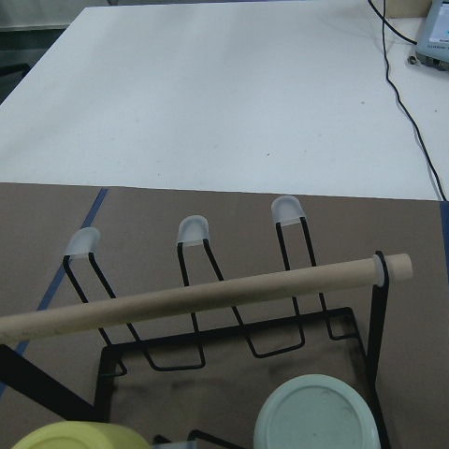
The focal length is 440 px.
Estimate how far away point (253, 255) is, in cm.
45.4
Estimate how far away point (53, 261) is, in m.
0.47
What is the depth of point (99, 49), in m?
0.97
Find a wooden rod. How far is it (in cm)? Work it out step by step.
Pixel: (346, 275)
Opposite edges: (180, 288), (184, 313)
Size in the image = sqrt((184 - 180)^2 + (313 - 288)^2) = 25 px
Real size ≈ 1.3 cm
Distance from the camera = focal length * real size / size in the image = 440 * 1.3 / 25 = 22.9 cm
